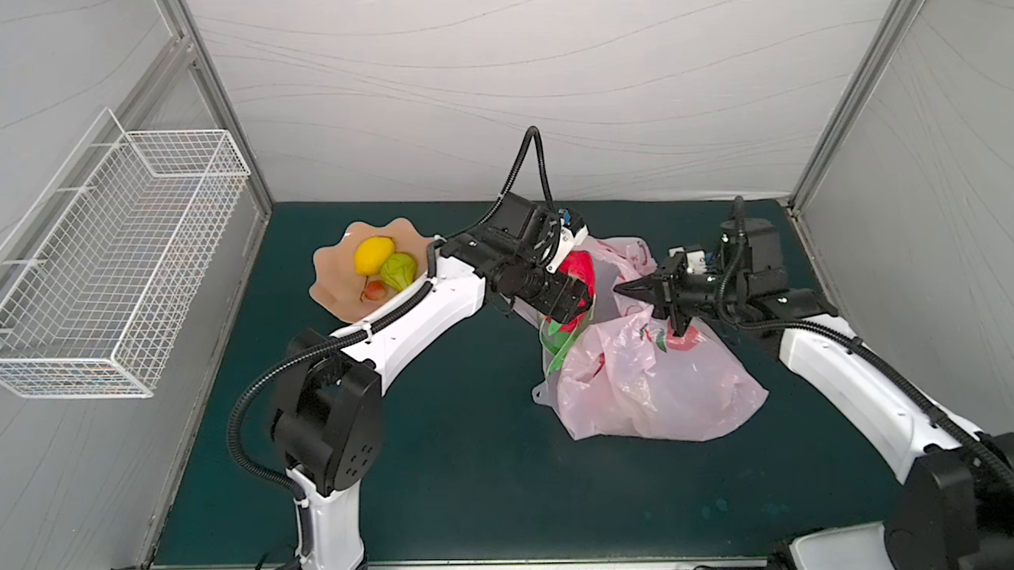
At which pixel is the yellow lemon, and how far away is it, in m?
(368, 257), 1.084 m
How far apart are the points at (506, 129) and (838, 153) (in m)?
0.679
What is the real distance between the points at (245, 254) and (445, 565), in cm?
76.2
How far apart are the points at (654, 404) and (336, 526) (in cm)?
42.5
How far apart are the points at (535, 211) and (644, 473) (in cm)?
44.8
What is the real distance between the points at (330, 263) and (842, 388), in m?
0.875
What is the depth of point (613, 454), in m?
0.882
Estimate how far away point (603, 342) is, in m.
0.763
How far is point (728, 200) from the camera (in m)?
1.313
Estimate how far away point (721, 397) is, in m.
0.815
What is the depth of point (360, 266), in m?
1.073
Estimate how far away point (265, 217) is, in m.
1.263
